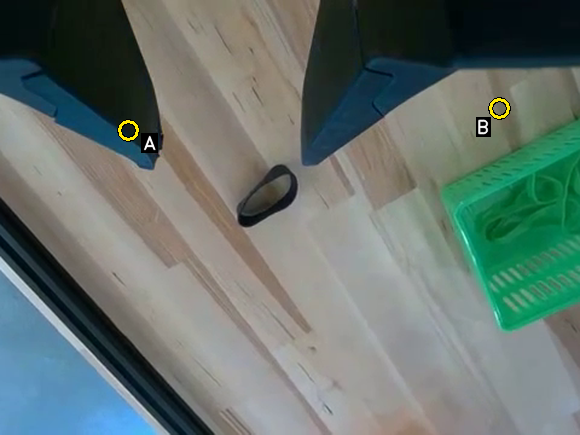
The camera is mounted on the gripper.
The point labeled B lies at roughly 30 cm from the camera.
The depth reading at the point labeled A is 8 cm.
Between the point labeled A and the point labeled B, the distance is 29 cm.
